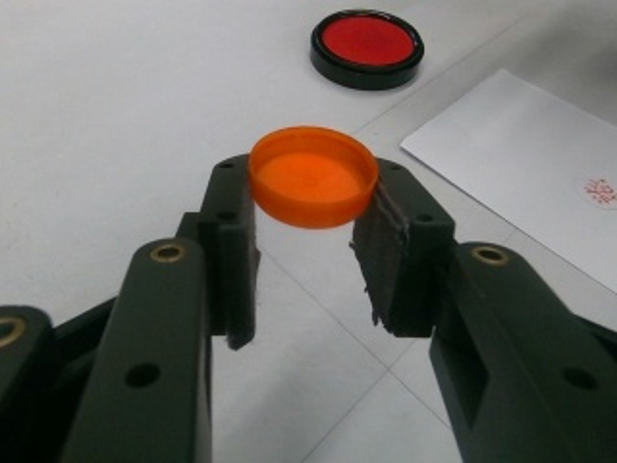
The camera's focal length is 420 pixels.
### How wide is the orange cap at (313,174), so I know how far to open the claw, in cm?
Best guess: 3.2 cm.

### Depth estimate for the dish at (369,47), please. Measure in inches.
Roughly 9.9 in.

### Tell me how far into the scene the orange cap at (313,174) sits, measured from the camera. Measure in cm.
10.8 cm, roughly.

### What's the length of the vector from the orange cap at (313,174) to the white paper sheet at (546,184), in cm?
Close to 16.0 cm.

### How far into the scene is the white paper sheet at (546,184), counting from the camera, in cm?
It's roughly 20.7 cm from the lens.

